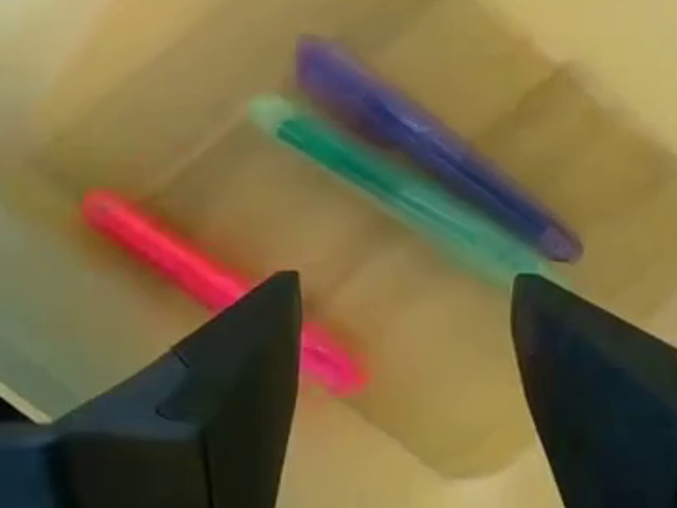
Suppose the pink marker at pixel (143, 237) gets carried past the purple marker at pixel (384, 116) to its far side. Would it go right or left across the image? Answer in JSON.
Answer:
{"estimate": "right"}
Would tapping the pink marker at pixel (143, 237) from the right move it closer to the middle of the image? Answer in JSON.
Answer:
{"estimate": "no"}
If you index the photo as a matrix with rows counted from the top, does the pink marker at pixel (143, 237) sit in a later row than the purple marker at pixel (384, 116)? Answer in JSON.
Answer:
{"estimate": "yes"}
